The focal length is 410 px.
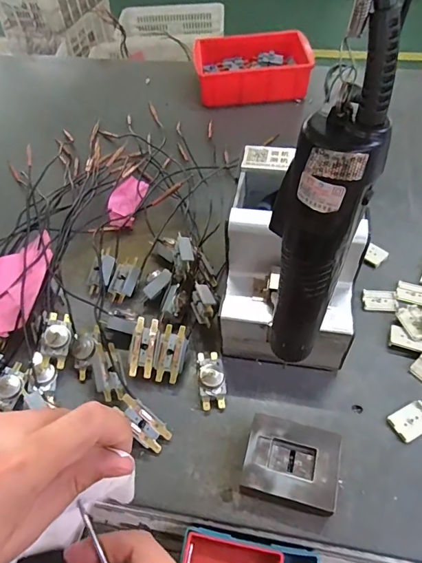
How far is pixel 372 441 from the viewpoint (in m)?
0.389

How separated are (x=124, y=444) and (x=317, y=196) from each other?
154 mm

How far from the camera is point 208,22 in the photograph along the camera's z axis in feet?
6.855

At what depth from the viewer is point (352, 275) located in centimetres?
39.0

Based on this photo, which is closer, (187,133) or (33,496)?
(33,496)

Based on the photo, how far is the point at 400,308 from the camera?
1.515 ft

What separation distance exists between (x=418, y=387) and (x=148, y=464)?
278 millimetres

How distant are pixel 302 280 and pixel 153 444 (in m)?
0.236

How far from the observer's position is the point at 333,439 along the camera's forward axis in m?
0.369

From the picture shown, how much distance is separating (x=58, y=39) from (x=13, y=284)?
6.315 feet

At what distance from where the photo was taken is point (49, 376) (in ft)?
1.398

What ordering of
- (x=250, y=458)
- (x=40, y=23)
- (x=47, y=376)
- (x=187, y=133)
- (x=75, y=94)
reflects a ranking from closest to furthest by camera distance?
(x=250, y=458) < (x=47, y=376) < (x=187, y=133) < (x=75, y=94) < (x=40, y=23)

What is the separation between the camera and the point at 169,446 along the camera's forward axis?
397 millimetres

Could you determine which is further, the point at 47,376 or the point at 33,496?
the point at 47,376

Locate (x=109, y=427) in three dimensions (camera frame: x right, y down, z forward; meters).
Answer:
(-0.048, 0.068, 0.194)

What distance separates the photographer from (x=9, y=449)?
0.176 m

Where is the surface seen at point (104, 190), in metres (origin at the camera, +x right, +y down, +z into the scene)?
(-0.149, -0.128, 0.580)

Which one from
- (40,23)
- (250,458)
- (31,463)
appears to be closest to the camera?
(31,463)

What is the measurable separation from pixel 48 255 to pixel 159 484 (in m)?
0.282

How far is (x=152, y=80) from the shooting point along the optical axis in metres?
0.804

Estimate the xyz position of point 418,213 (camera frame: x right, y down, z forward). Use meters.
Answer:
(0.281, -0.093, 0.559)

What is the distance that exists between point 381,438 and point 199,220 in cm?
34.3

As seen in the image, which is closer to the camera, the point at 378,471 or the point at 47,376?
the point at 378,471
